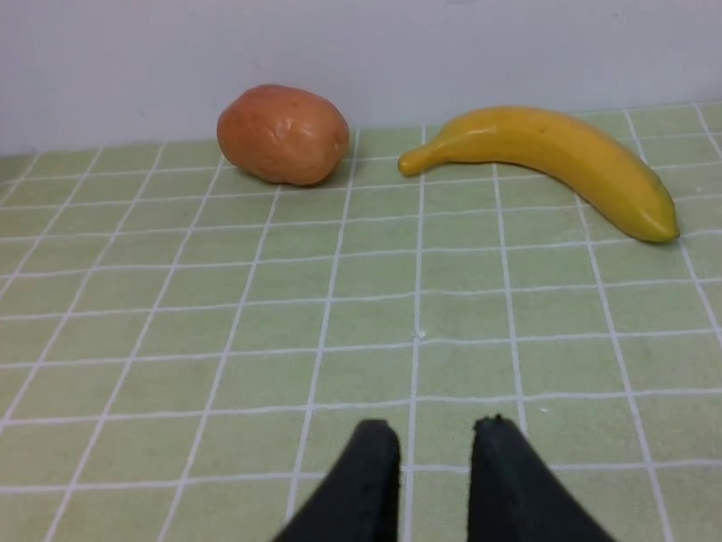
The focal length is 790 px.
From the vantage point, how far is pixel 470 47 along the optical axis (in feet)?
1.762

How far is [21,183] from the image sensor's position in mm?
570

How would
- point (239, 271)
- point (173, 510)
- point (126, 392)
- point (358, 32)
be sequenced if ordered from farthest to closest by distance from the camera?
point (358, 32) > point (239, 271) > point (126, 392) > point (173, 510)

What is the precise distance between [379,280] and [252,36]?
21.6 cm

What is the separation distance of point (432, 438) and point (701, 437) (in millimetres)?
107

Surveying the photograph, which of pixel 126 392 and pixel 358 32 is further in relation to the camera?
pixel 358 32

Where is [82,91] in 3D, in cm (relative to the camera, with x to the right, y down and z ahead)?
(-19.4, -12.6, 57.6)

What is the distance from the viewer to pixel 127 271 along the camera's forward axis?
0.465 m

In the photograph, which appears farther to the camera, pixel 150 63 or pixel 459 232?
pixel 150 63

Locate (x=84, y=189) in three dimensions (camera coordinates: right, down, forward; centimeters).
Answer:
(-18.5, -5.4, 55.2)

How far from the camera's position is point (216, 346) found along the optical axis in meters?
0.399

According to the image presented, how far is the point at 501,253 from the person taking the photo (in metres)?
0.429

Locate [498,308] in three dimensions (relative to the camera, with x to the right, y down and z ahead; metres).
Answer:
(0.068, 0.019, 0.390)

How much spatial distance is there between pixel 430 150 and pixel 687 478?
27.9 centimetres

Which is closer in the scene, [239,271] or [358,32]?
[239,271]

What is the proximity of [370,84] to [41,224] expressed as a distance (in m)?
0.234

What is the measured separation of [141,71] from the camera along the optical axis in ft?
1.852

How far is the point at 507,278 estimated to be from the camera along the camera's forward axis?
410mm

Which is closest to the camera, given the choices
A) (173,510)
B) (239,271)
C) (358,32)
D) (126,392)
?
(173,510)

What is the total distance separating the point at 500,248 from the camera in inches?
17.03

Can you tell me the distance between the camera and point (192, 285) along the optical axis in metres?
0.445

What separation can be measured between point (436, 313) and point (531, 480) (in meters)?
0.303

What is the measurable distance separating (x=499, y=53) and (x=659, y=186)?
6.72 inches
